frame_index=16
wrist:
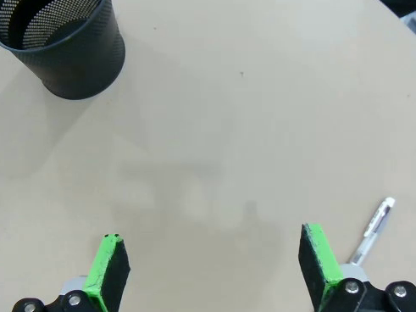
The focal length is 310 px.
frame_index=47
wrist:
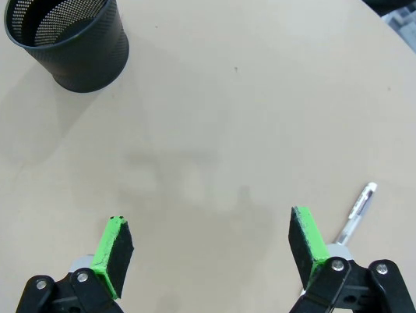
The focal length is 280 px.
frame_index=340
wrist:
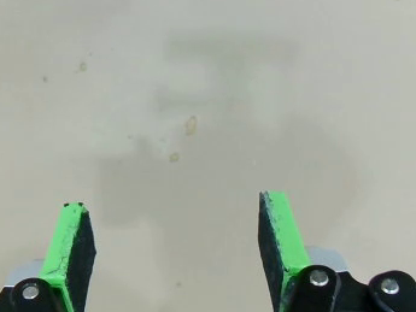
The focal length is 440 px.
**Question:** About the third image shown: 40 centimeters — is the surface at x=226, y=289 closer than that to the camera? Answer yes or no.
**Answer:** Yes

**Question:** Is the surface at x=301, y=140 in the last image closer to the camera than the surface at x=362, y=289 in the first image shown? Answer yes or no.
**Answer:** No

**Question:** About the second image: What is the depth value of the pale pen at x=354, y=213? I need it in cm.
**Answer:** ~26.7 centimeters

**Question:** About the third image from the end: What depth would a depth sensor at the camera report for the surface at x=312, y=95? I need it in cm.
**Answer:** ~27.1 centimeters

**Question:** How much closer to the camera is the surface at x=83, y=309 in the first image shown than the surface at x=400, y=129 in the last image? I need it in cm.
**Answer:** 19.7 centimeters

